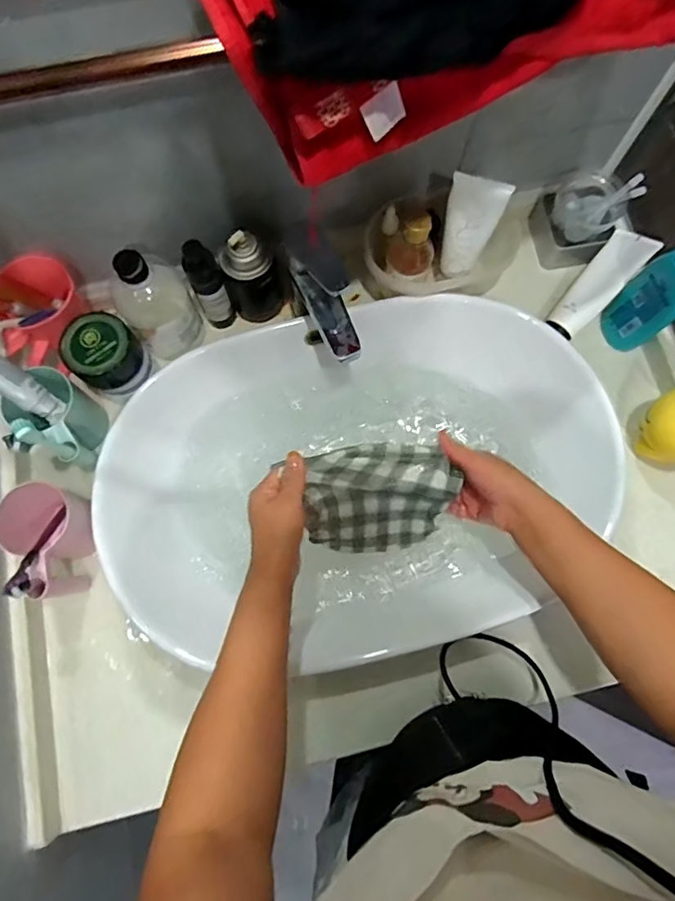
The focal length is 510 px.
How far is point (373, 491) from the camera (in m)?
0.545
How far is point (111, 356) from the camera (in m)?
0.547
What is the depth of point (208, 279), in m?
0.594
